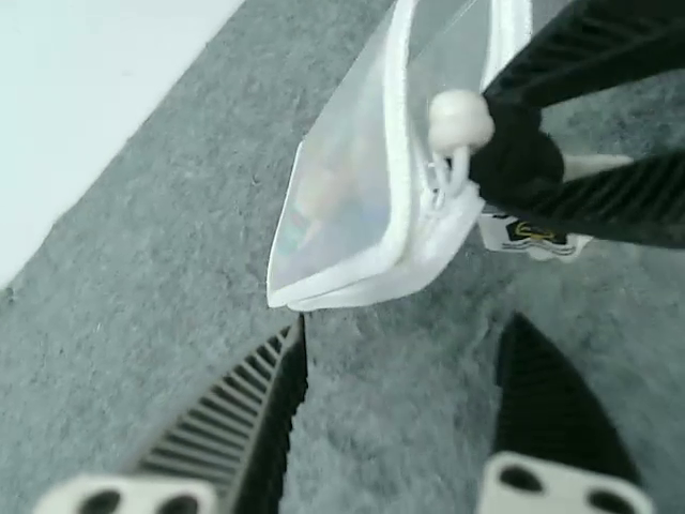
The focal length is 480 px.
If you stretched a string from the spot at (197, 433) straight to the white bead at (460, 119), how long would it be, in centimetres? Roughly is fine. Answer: I'd say 8 centimetres.
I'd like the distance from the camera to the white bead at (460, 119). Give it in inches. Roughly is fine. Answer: 4 inches.
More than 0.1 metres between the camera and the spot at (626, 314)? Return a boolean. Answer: true
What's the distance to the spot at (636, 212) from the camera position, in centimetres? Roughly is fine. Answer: About 9 centimetres from the camera.
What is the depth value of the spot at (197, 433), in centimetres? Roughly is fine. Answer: 9 centimetres.
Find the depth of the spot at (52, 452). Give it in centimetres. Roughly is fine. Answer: Its depth is about 40 centimetres.
